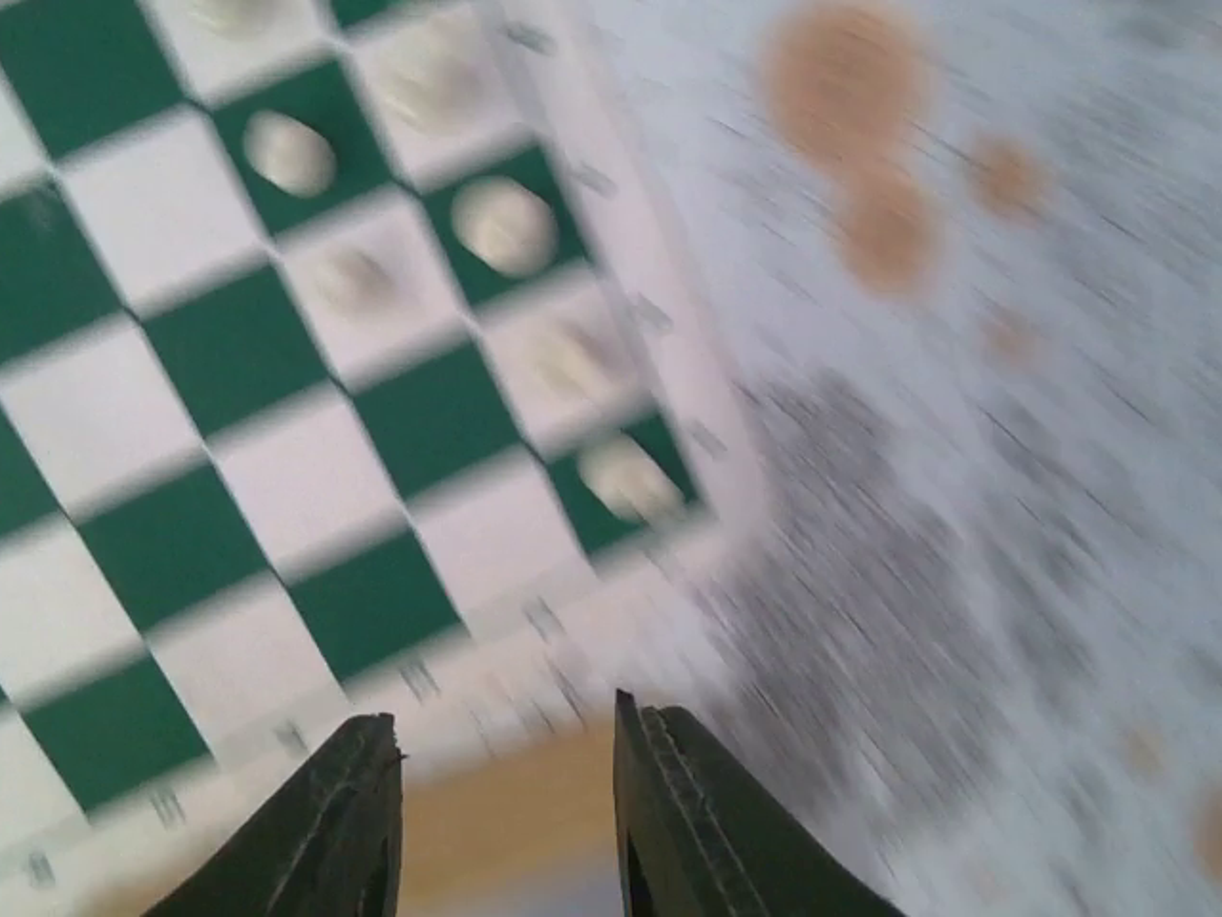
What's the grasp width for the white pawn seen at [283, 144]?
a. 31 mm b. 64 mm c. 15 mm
c
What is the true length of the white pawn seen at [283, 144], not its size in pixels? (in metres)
0.023 m
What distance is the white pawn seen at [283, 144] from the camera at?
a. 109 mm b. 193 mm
b
